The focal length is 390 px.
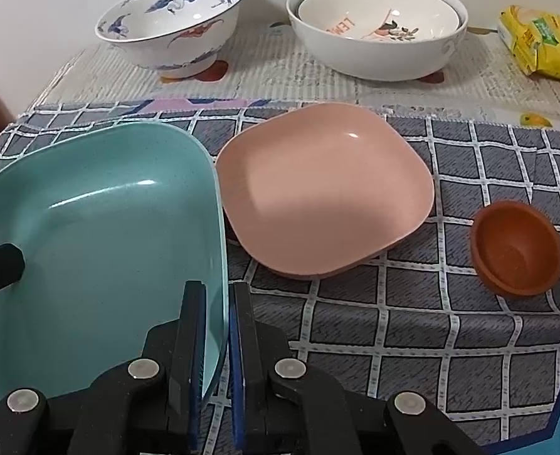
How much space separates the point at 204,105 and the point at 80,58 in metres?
0.29

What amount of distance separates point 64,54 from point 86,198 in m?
0.52

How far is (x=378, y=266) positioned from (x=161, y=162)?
15.8 centimetres

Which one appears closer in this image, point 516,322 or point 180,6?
point 516,322

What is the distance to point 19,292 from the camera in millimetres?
154

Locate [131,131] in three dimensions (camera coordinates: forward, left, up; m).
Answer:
(0.160, 0.066, 0.043)

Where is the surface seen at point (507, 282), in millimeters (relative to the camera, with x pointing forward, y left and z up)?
(229, -156, -40)

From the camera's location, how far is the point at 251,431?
0.07 m

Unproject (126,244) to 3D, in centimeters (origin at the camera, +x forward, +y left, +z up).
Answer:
(16.0, 6.7, -0.8)

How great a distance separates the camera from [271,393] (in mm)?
78

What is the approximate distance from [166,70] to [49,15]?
0.29m

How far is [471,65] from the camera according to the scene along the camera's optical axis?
38.0 cm

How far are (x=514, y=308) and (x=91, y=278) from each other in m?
0.25

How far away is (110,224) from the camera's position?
16.7 centimetres

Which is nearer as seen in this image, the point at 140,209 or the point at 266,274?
the point at 140,209

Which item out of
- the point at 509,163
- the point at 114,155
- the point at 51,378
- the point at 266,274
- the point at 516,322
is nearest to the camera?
the point at 51,378

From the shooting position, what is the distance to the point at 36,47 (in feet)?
1.70

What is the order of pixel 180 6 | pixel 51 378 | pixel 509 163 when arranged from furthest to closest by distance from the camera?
pixel 180 6 → pixel 509 163 → pixel 51 378

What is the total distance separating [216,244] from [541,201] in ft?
0.90

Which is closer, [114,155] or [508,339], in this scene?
[114,155]

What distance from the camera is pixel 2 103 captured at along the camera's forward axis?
62.1cm

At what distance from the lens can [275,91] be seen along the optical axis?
14.81 inches

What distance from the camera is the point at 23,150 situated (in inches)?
14.27
